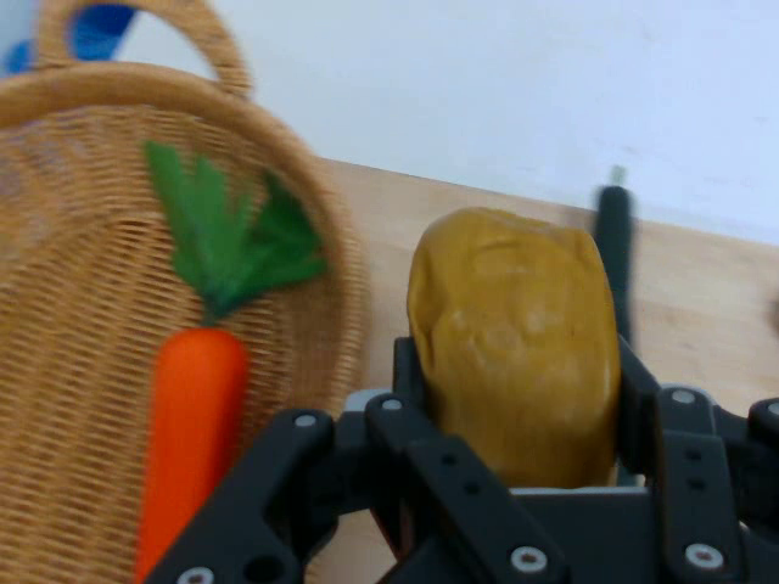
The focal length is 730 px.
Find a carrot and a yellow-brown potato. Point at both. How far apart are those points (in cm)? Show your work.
Carrot: at (201, 371), depth ≈ 31.8 cm
Yellow-brown potato: at (513, 309), depth ≈ 16.5 cm
Offset across the image ≈ 11.3 cm
Depth offset = 31.8 − 16.5 = 15.3 cm
Total distance = √(offset across the image² + depth offset²) = √(11.3² + 15.3²) = 19.0 cm
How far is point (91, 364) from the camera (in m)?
0.373
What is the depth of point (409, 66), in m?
0.464
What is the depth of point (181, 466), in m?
0.302
